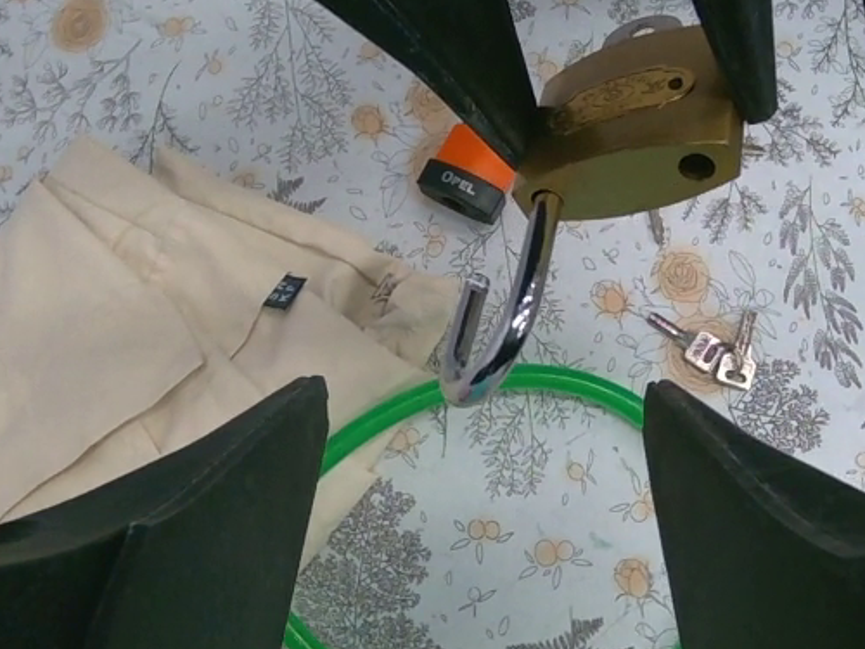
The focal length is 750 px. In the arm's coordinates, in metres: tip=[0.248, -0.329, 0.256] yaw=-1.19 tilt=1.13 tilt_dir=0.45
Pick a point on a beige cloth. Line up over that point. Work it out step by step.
Beige cloth: pixel (89, 343)
Going straight down, the gripper lands at: (485, 392)
Error right in the image ≈ -0.230 m
Error up in the image ≈ 0.051 m
Image right, in the arm's axes = (cos(yaw), sin(yaw)) = (cos(-1.19), sin(-1.19)) = (0.372, -0.928)
Image up, in the arm's axes = (-sin(yaw), cos(yaw)) = (0.928, 0.372)
Move = error right × image right + error up × image up = -0.230 × (0.372, -0.928) + 0.051 × (0.928, 0.372) = (-0.038, 0.232) m
Goal = tip + move = (0.248, -0.329) + (-0.038, 0.232) = (0.210, -0.097) m
Length of the move = √((-0.038)² + 0.232²) = 0.235 m
Lined up before the move (within 0.02 m)? 0.235 ≥ 0.02, so no
